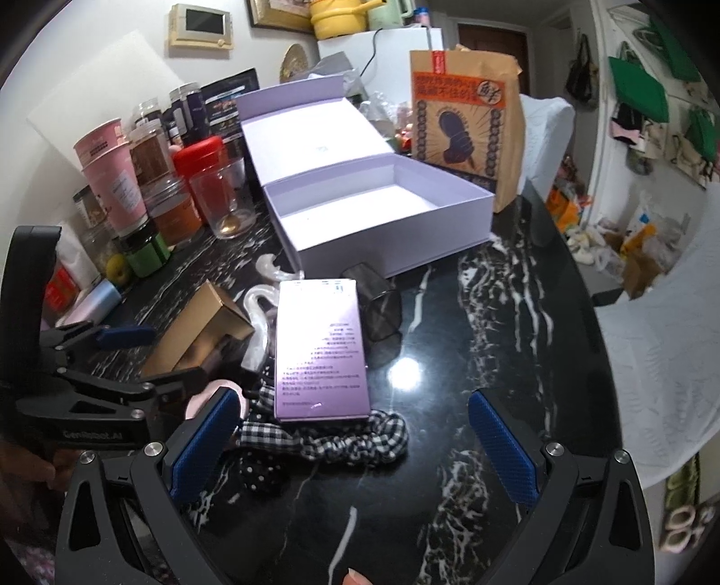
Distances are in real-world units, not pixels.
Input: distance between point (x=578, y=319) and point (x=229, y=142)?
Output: roughly 0.623 metres
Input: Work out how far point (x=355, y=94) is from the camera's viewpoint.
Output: roughly 0.593 metres
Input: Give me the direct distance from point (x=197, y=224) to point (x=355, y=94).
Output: roughly 0.550 metres
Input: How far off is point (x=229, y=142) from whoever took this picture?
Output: roughly 0.443 metres
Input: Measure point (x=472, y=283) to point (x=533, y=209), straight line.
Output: roughly 0.240 metres
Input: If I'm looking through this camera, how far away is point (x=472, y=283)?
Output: roughly 0.247 metres
